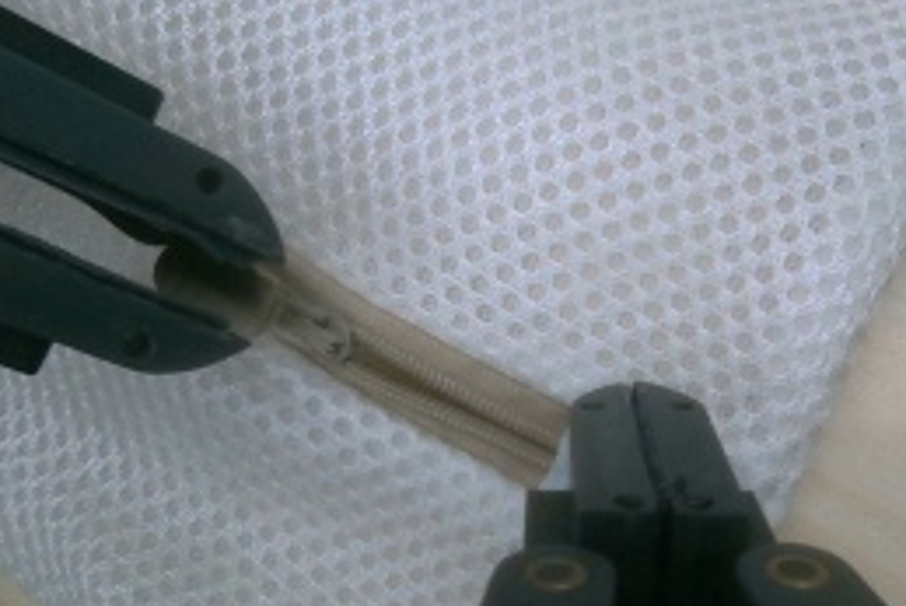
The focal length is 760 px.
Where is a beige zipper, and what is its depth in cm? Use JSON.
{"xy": [292, 306], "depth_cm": 12.2}
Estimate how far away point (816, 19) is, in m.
0.12
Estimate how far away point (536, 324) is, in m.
0.12
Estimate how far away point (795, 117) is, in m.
0.11
